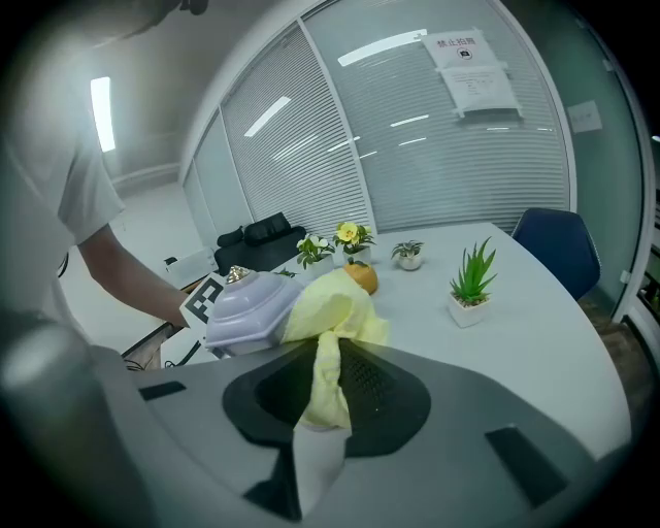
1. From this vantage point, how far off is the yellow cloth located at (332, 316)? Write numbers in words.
Twelve centimetres
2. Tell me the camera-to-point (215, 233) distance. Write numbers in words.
Two hundred six centimetres
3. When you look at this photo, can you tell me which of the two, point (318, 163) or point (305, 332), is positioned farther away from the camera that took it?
Point (318, 163)
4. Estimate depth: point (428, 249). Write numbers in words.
Forty-seven centimetres
